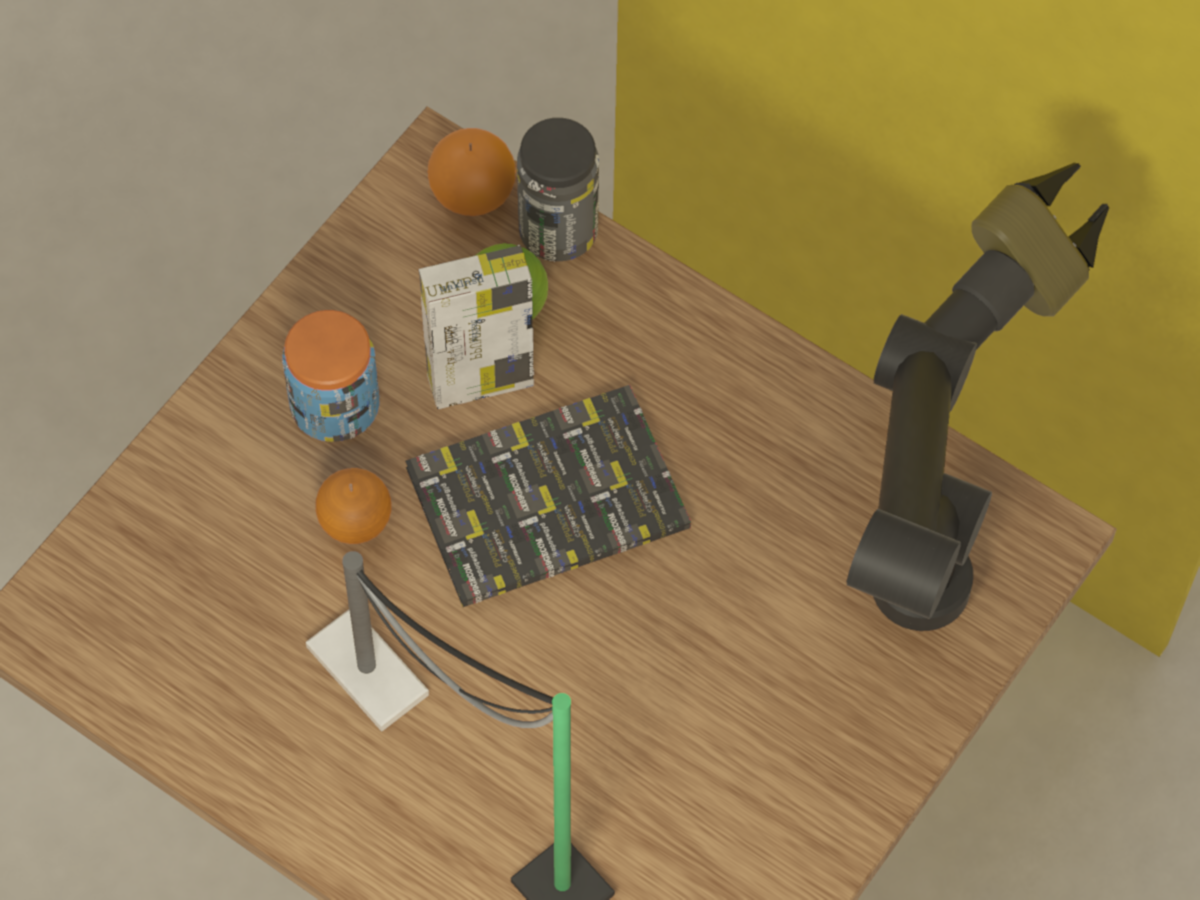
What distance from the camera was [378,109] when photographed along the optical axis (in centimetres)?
418.7

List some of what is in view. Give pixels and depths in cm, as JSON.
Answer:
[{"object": "jar", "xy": [558, 189], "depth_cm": 293.7}, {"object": "box", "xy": [478, 326], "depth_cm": 286.3}]

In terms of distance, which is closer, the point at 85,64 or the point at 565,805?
the point at 565,805

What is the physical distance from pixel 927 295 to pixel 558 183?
2.367 feet

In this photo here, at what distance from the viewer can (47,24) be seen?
424.3 cm

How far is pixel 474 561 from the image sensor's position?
2.891 meters

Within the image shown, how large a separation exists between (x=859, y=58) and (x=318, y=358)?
27.64 inches

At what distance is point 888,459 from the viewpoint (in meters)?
2.756

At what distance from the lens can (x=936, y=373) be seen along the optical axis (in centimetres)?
286.1

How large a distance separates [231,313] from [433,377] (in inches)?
45.66

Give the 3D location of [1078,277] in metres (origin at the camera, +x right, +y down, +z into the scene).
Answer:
(0.432, -0.156, 2.954)

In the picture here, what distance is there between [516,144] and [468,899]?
1.599m

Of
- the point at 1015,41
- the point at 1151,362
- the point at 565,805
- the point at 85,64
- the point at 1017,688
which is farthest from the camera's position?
the point at 85,64

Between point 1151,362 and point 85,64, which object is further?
point 85,64

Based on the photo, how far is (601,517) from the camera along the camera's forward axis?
2.912 m

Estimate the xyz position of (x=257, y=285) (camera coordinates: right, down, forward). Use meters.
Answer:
(-0.425, -0.204, 4.066)

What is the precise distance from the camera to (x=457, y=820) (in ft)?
9.166

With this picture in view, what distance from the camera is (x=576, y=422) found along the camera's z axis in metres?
2.956
